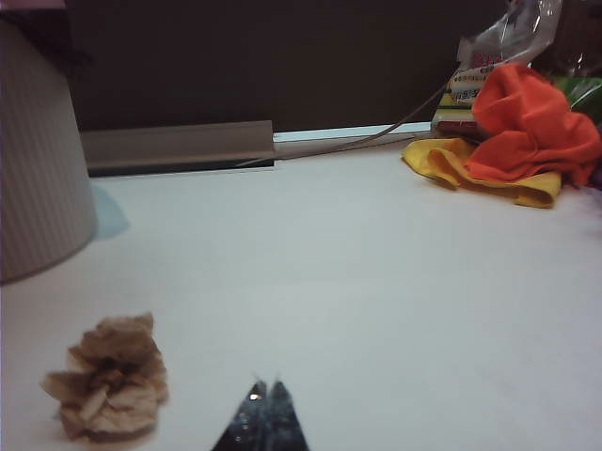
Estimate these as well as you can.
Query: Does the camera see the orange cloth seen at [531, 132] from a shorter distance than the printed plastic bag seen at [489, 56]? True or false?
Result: true
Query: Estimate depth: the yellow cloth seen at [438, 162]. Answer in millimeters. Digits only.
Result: 616
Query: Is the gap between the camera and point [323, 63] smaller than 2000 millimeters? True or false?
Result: true
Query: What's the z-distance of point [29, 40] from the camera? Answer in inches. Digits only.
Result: 14.7
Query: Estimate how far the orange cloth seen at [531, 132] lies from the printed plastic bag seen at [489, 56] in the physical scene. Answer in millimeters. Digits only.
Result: 165
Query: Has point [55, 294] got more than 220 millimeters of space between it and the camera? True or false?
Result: true
